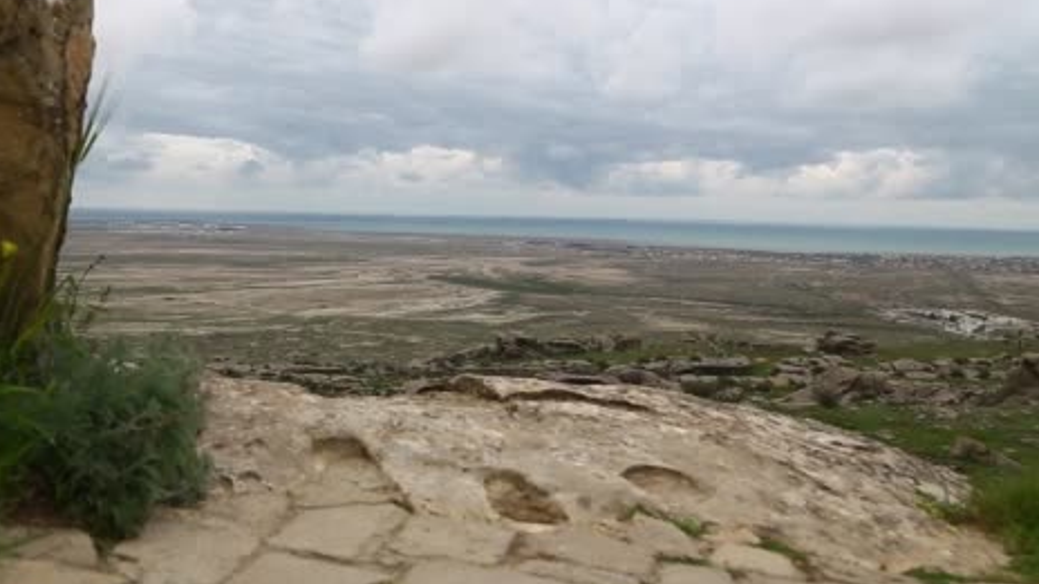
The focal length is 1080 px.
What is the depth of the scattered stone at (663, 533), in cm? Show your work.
Opposite edges: (628, 525), (700, 554)
Actual span ≈ 32.2 cm
Span in pixels = √((700 - 628)² + (554 - 525)²) = 78 px
Depth = focal length · actual span / span in pixels = 1080 · 32.2 / 78 = 445.8 cm
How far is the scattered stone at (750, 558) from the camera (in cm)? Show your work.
Opposite edges: (710, 558), (798, 571)
Actual span ≈ 35.8 cm
Span in pixels = √((798 - 710)² + (571 - 558)²) = 89 px
Depth = focal length · actual span / span in pixels = 1080 · 35.8 / 89 = 434.4 cm
